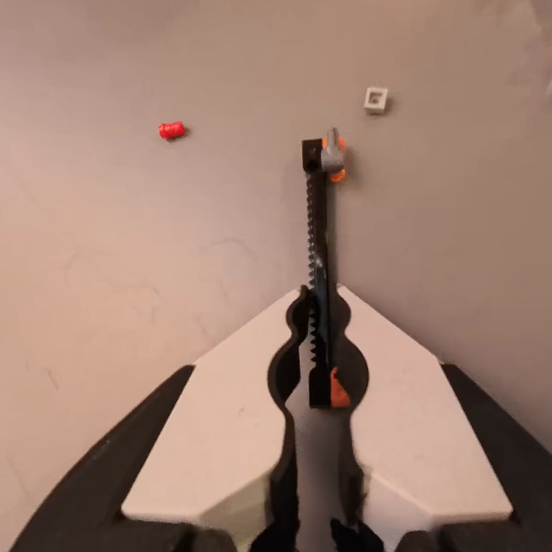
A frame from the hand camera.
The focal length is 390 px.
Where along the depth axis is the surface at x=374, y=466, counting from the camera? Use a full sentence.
The depth at the surface at x=374, y=466 is 65 mm.
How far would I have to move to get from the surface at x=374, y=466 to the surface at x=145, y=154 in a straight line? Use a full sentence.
Measured in 3D, the distance from the surface at x=374, y=466 to the surface at x=145, y=154 is 165 mm.
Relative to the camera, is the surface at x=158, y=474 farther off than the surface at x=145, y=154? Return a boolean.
false
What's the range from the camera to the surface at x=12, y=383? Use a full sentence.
The surface at x=12, y=383 is at a depth of 180 mm.
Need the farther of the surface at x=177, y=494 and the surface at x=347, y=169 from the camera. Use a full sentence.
Depth comparison of the surface at x=177, y=494 and the surface at x=347, y=169: the farther is the surface at x=347, y=169.
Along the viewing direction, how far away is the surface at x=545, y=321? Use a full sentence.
The depth of the surface at x=545, y=321 is 131 mm.
